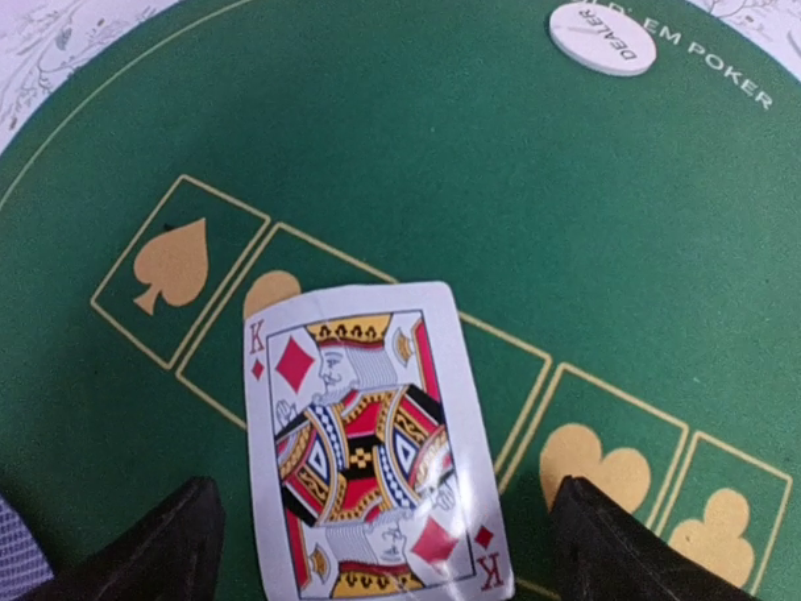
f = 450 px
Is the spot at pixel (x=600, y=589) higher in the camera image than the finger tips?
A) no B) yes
A
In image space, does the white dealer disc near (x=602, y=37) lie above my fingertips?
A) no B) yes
B
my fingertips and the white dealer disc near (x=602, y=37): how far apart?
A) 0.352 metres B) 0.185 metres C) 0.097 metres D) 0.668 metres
B
